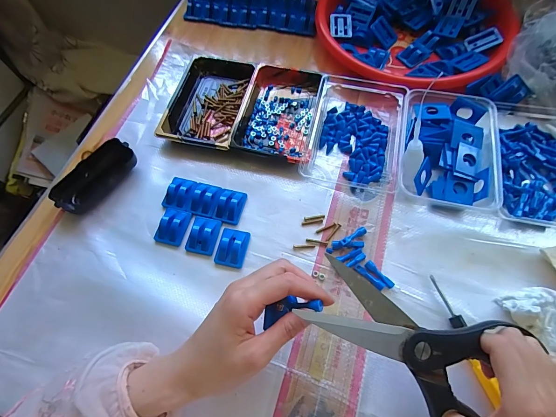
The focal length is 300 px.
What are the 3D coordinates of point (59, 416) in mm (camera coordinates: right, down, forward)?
(-165, 157, 229)

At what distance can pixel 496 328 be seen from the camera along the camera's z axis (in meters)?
0.258

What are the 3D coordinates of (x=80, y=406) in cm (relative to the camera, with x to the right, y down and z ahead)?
(-14.8, 14.8, 22.6)

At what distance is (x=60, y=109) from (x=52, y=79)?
0.102 metres

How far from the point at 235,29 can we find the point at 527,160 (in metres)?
0.502

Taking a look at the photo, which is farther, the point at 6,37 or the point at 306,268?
the point at 6,37

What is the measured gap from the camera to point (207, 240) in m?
0.360

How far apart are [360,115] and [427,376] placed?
0.332 metres

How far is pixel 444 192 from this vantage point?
1.221 feet

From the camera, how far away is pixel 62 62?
1017 mm

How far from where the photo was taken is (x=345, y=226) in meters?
0.371

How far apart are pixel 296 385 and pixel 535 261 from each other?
29.5cm

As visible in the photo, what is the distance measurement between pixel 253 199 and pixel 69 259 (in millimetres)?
232

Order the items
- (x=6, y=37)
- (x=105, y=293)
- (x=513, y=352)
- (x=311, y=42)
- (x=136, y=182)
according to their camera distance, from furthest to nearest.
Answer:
(x=6, y=37), (x=311, y=42), (x=136, y=182), (x=105, y=293), (x=513, y=352)

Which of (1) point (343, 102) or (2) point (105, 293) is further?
(1) point (343, 102)

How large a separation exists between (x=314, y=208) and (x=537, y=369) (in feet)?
0.810

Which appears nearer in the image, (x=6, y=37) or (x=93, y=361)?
(x=93, y=361)

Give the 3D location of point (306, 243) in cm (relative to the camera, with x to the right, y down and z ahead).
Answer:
(3.4, 4.2, 36.3)

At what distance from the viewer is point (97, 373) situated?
24.5cm

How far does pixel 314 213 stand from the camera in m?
0.379

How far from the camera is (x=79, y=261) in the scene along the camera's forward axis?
1.185 ft

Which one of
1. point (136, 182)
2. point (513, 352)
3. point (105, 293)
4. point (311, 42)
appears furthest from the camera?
point (311, 42)

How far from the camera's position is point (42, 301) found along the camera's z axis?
346 mm
